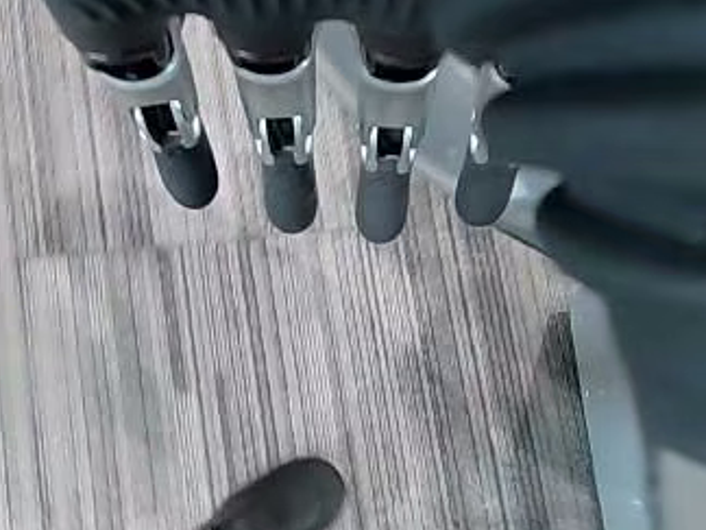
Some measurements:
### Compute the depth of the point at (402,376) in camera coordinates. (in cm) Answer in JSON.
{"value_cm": 56.2}

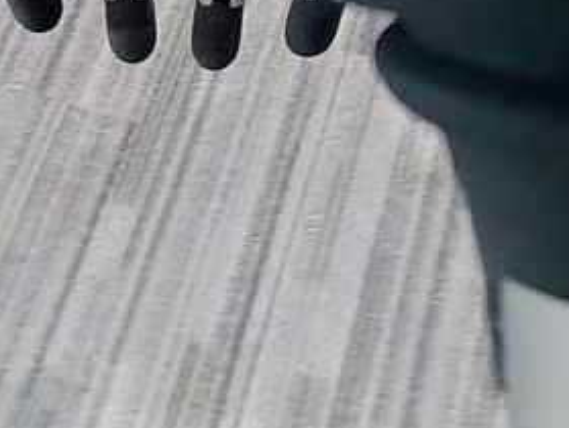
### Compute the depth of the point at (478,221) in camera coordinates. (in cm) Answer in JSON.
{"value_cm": 7.4}

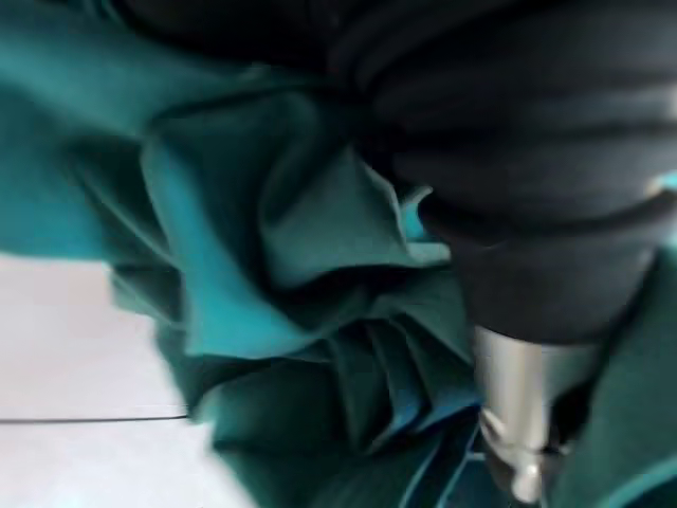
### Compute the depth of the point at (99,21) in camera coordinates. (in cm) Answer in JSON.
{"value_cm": 6.3}

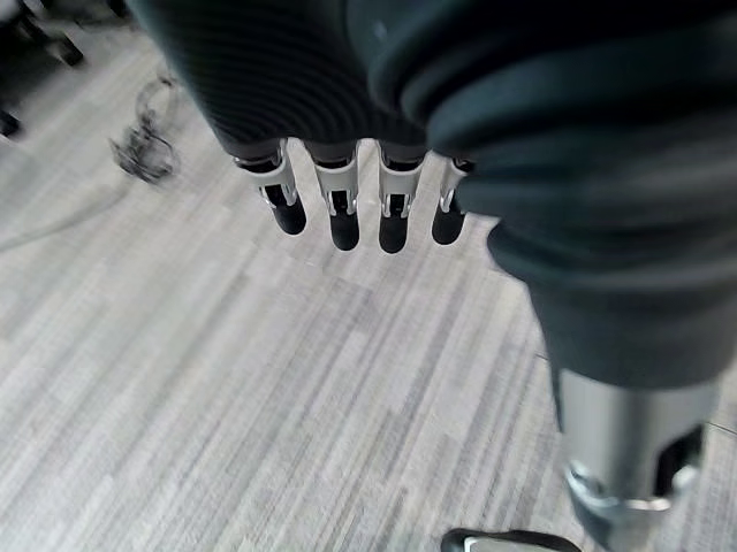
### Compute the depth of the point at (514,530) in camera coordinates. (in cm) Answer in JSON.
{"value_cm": 48.5}

